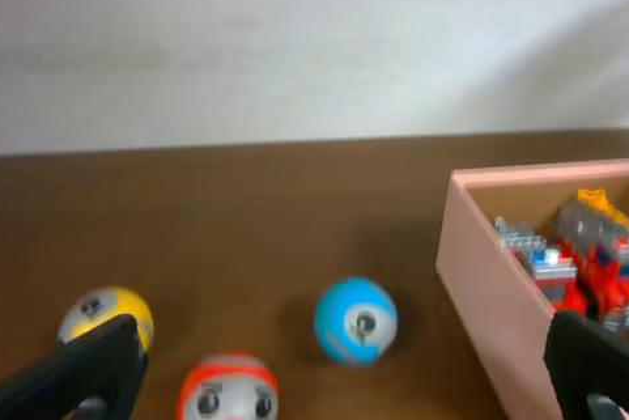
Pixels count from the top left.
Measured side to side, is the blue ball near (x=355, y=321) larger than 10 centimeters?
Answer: No.
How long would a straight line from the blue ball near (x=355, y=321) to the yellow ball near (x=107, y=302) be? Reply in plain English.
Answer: Just about 16.5 centimeters.
